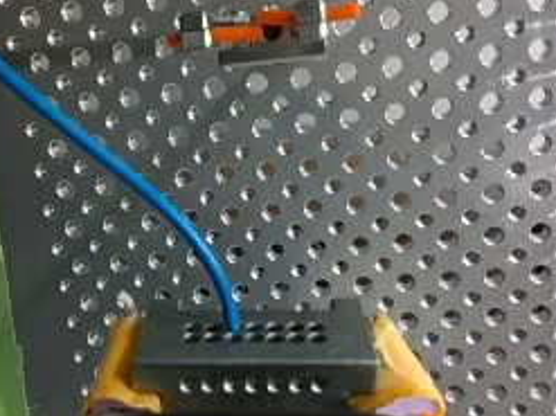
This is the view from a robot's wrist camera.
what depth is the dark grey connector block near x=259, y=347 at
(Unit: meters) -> 0.123 meters.
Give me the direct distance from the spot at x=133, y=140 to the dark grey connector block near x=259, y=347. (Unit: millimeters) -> It comes to 219 millimeters.
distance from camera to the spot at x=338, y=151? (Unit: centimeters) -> Roughly 31.3 centimeters from the viewpoint.
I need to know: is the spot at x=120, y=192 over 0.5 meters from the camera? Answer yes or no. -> No
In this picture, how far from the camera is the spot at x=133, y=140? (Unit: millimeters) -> The depth is 323 millimeters.
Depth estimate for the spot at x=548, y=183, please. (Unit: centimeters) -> It's roughly 31.1 centimeters from the lens.
